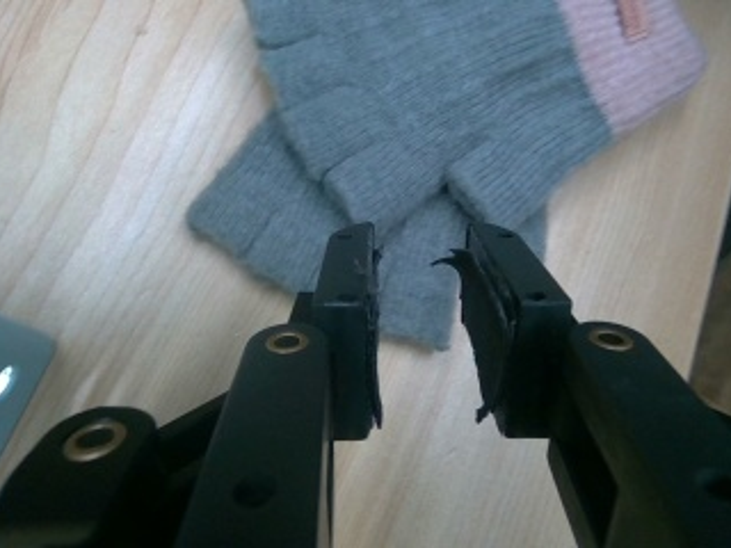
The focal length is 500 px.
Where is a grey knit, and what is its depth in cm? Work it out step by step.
Pixel: (423, 85)
Opposite edges: (279, 115), (599, 115)
Apparent span = 599 - 279 = 320 px
Actual span ≈ 11.0 cm
Depth = focal length · actual span / apparent span = 500 · 11.0 / 320 = 17.2 cm
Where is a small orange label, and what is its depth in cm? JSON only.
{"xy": [638, 28], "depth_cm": 17.7}
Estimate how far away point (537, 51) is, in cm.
16.6
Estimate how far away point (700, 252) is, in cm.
19.4
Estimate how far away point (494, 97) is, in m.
0.167
